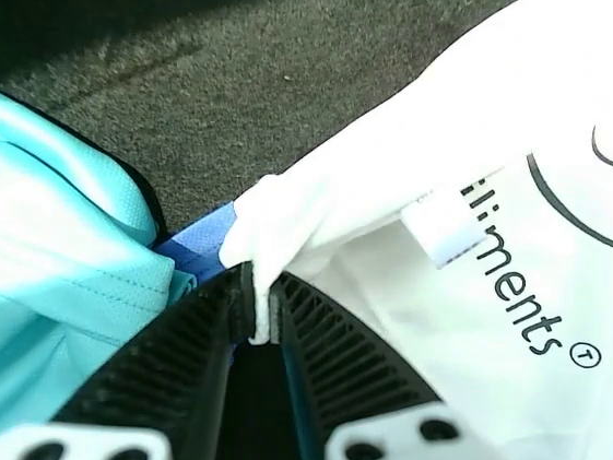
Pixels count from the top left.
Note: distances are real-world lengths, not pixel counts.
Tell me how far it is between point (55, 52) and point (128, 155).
About 1.8 inches.
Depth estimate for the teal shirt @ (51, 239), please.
6.9 inches.
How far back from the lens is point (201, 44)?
The depth is 7.1 inches.
